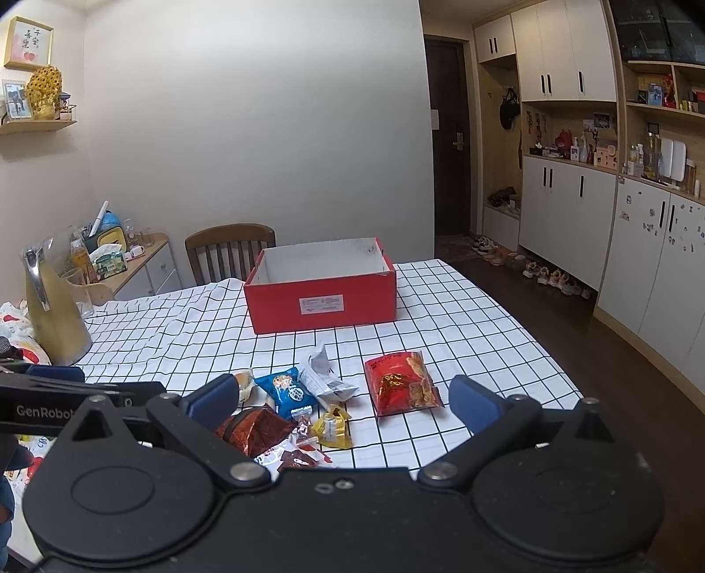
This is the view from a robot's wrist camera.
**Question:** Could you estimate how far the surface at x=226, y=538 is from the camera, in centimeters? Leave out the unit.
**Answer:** 3.8

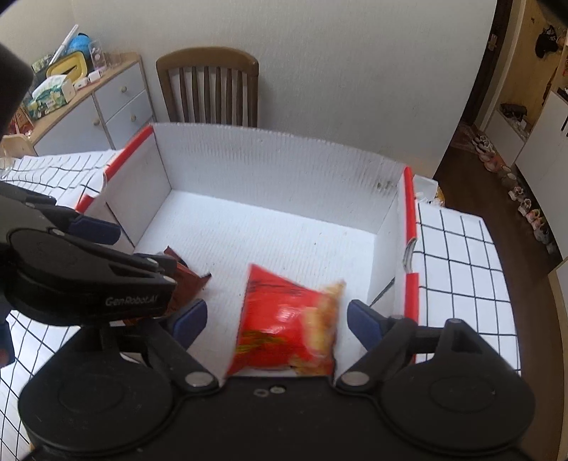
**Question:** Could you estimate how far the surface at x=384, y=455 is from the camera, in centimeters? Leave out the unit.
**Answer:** 3.3

